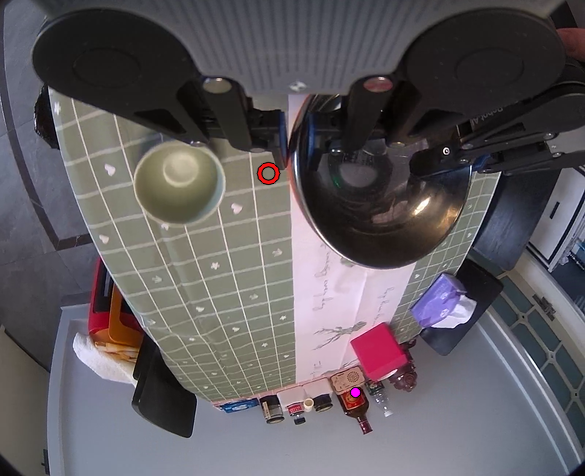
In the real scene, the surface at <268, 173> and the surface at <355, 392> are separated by 35 inches, point to point.
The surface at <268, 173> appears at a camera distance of 14 inches.
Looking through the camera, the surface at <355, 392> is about 34 inches away.
